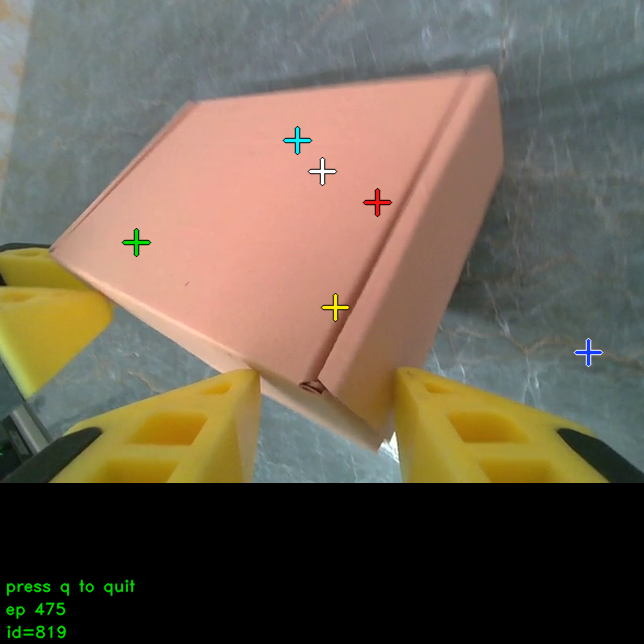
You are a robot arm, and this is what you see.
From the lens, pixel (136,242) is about 14.0 centimetres away.
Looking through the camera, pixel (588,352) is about 12.1 centimetres away.
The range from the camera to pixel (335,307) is 8.6 centimetres.
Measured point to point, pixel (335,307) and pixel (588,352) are 8.9 centimetres apart.
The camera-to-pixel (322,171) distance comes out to 11.4 centimetres.
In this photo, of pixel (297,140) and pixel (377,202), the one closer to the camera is pixel (377,202).
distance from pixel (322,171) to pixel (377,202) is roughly 2.4 centimetres
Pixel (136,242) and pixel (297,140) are 6.8 centimetres apart.
